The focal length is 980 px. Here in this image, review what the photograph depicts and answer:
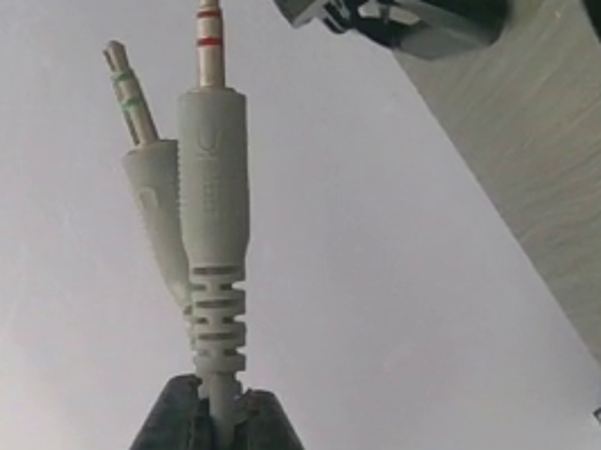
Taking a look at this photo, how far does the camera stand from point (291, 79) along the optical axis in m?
0.765

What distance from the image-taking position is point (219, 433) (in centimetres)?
11.8

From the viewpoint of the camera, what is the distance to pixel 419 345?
747mm

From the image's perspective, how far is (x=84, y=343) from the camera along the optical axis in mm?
741

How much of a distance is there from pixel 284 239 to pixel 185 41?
0.567 ft

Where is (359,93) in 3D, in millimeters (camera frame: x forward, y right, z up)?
(765, 44, 100)

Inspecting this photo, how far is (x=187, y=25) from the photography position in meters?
0.767

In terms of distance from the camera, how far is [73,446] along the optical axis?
733 millimetres

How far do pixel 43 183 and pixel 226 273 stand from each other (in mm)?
662

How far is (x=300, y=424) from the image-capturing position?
739mm

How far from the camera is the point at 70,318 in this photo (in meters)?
0.743

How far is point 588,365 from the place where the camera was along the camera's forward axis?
0.748 m

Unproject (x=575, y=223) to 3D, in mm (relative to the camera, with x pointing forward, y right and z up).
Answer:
(535, 147, 0)

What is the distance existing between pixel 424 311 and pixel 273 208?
140mm

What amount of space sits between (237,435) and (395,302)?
2.093 feet

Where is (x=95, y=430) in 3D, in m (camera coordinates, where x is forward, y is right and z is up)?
(0.735, -0.158, -0.159)
